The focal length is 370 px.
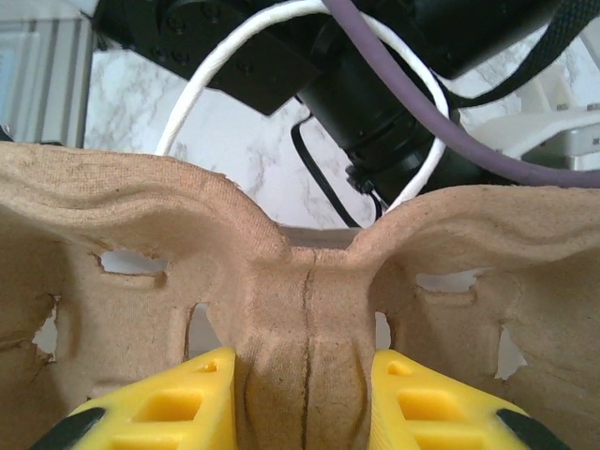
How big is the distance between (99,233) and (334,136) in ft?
0.412

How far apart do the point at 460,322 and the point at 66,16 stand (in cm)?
63.9

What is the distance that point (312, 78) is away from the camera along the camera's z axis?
145 mm

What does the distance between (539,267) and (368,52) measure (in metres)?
0.087

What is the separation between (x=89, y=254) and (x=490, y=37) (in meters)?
0.154

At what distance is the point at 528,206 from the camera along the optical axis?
0.088 m

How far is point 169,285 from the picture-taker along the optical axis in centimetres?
10.5

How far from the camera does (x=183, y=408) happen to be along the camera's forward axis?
0.072m

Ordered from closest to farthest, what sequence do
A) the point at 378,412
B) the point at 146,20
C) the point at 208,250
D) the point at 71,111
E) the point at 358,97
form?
the point at 378,412 < the point at 208,250 < the point at 146,20 < the point at 358,97 < the point at 71,111

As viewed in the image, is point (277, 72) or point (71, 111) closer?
point (277, 72)

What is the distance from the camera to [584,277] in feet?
0.336

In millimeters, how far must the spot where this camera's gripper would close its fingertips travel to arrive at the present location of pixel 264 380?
13

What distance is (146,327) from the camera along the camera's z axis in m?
0.105

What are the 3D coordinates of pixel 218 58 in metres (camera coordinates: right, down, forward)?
(-0.028, -0.058, 0.127)

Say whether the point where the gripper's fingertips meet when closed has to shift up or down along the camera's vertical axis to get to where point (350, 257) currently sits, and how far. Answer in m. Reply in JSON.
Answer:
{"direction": "up", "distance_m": 0.029}

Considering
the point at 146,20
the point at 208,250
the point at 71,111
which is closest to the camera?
the point at 208,250

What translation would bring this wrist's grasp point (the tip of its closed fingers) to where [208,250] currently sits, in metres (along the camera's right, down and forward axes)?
(-0.025, -0.029, 0.006)

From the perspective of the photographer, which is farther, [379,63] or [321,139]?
[321,139]

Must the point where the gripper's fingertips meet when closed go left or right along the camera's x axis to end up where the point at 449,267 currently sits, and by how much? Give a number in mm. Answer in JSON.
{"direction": "right", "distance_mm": 42}

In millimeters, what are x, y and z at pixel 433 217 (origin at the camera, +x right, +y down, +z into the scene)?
(31, -2, 85)

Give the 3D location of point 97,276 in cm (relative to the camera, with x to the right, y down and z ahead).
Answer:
(-5.8, 1.4, 10.5)

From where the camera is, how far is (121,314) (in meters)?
0.105

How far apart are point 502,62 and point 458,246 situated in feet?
1.809

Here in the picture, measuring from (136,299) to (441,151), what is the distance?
0.431 feet

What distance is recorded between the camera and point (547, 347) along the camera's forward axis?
0.116m

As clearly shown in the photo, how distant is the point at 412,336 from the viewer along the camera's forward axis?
106 millimetres
